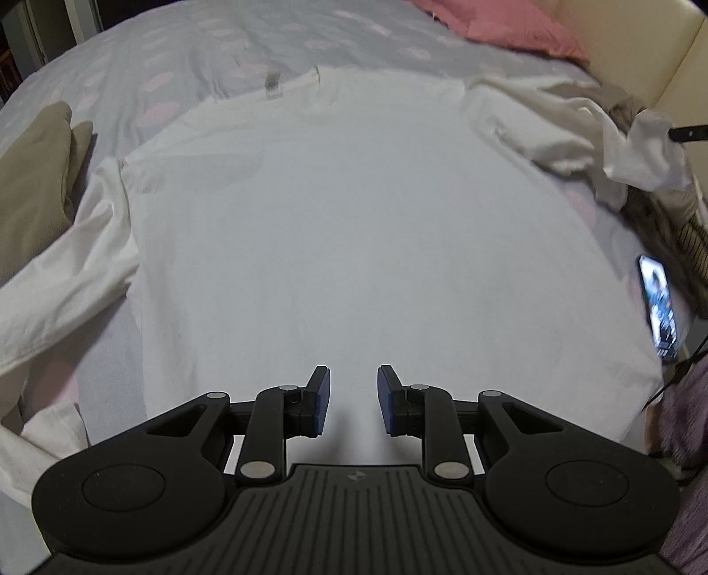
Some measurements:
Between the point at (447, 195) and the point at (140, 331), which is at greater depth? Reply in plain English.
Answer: Ranking the point at (447, 195) and the point at (140, 331) by depth, the farther comes out as the point at (447, 195).
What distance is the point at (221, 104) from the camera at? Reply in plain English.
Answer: The camera's distance to the point at (221, 104) comes out to 0.384 m.
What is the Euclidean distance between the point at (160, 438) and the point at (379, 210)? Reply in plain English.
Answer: The estimated distance from the point at (379, 210) to the point at (160, 438) is 0.287 m.
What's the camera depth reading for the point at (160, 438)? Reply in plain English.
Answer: The camera depth at the point at (160, 438) is 0.064 m.
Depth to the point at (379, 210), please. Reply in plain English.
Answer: From the viewpoint of this photo, the point at (379, 210) is 0.317 m away.
